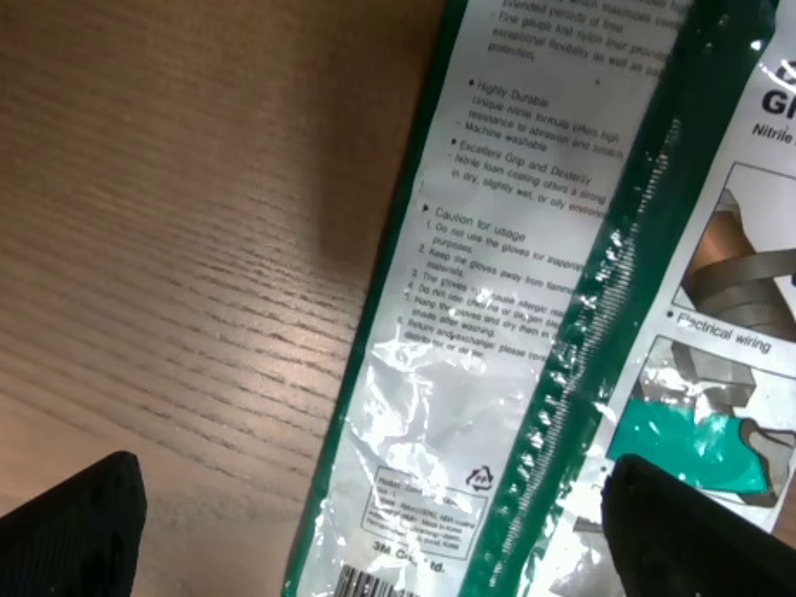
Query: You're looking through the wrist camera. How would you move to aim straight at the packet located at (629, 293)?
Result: Right by 7.2cm, then up by 0.3cm
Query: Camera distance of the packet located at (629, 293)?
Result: 15.3cm
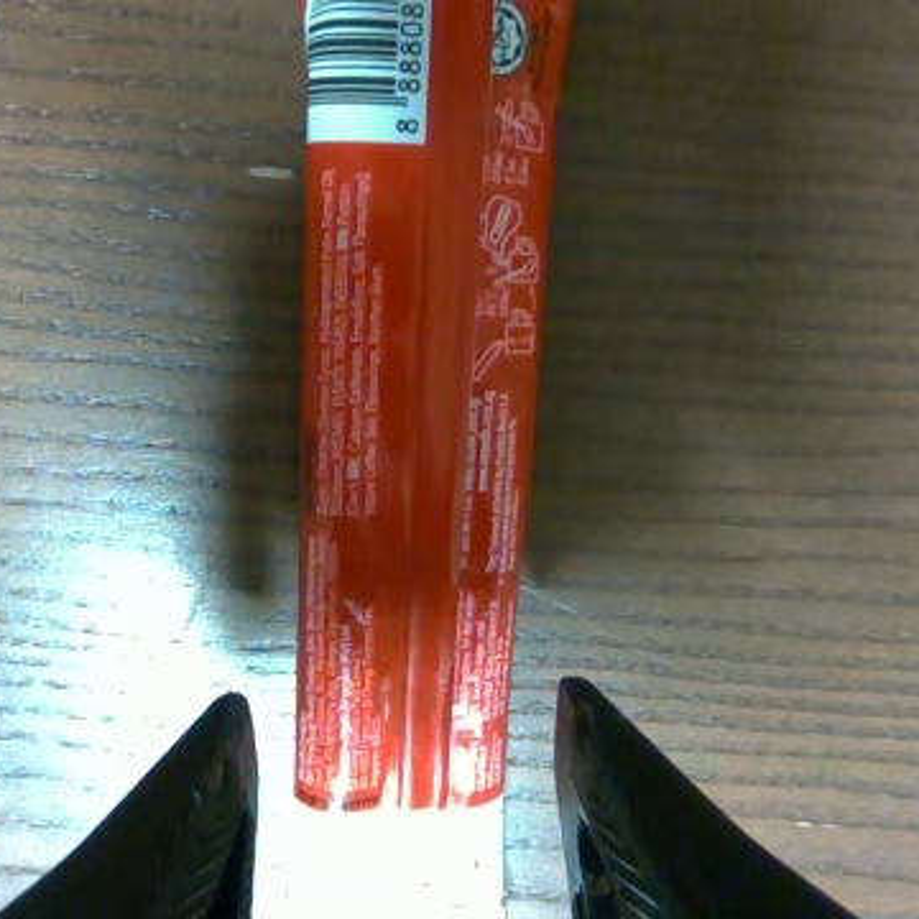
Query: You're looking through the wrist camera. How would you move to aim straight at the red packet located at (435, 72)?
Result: Right by 0.5cm, then up by 7.2cm
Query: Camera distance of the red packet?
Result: 8.4cm
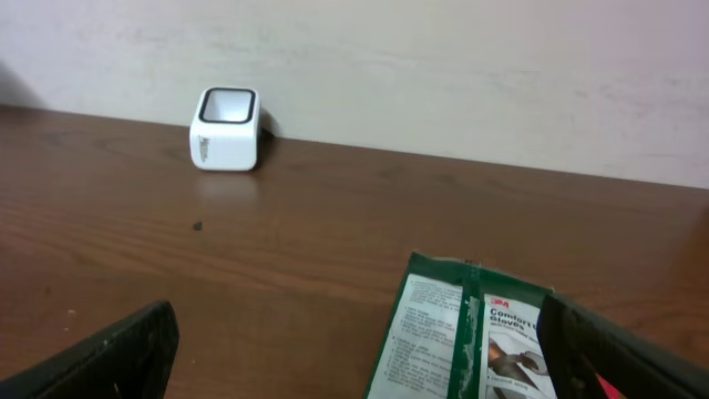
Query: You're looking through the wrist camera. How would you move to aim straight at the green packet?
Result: Right by 8.1cm, then down by 14.3cm
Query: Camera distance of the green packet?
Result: 26.7cm
